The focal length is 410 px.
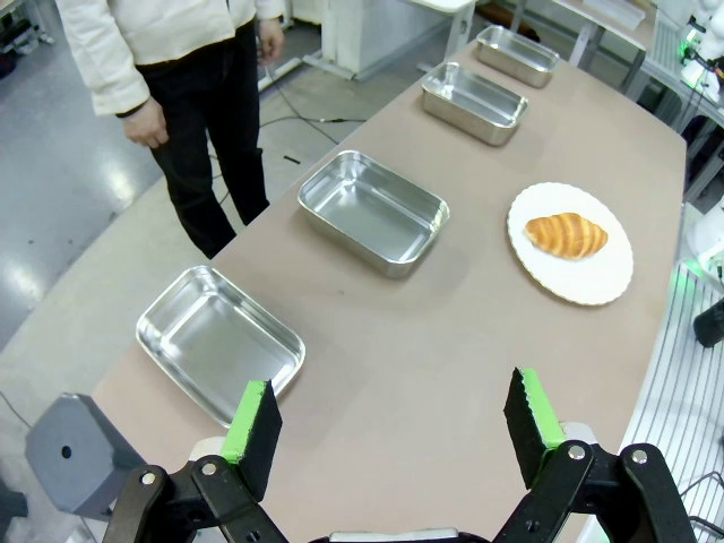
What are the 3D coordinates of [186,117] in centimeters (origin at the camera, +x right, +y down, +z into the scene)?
(-41.2, -37.5, 85.1)

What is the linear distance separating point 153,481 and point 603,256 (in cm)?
65.8

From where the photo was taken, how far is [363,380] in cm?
47.2

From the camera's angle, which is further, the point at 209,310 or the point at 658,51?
the point at 658,51

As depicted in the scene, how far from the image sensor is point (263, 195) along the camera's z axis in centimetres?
133.9

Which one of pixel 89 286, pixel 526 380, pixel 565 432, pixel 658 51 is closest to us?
pixel 565 432

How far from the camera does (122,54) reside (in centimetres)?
56.9

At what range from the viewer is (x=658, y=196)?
0.67 meters

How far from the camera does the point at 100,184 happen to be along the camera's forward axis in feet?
5.69

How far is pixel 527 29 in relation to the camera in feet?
7.99

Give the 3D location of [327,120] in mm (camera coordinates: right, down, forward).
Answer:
(-174, -793, 1966)

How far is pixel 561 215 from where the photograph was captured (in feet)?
1.84

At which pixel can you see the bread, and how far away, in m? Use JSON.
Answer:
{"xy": [567, 236], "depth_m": 0.547}

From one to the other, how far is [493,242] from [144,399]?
0.52m

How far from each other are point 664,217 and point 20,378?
2.19 metres

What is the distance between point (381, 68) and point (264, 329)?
7.144 ft

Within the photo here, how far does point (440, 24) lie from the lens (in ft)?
7.84

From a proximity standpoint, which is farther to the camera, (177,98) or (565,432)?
(177,98)
